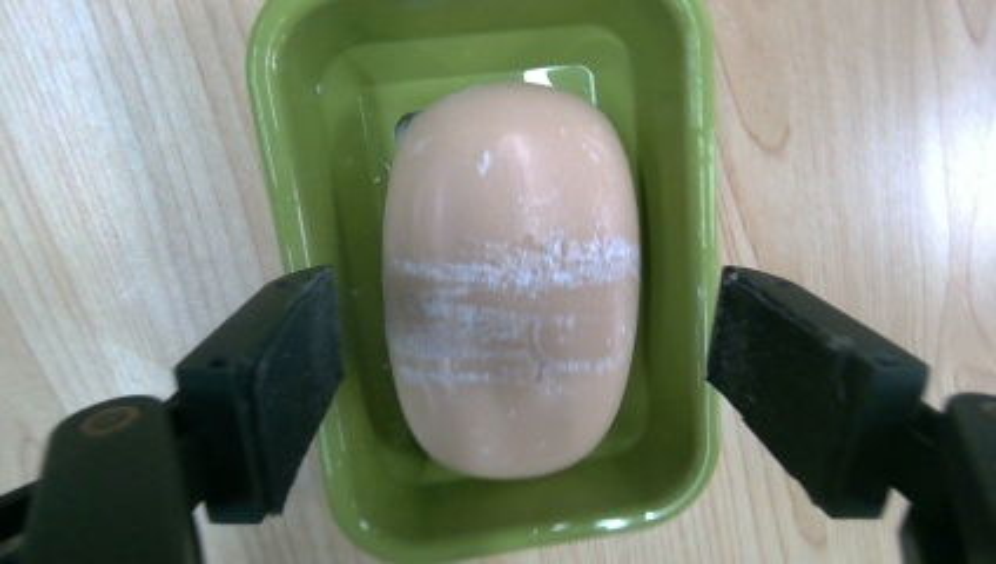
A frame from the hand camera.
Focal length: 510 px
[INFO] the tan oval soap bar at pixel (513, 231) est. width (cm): 4.7
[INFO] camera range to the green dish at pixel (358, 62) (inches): 4.5
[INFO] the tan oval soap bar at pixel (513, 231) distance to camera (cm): 8.9
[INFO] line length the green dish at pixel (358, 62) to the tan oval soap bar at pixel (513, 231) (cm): 5.9
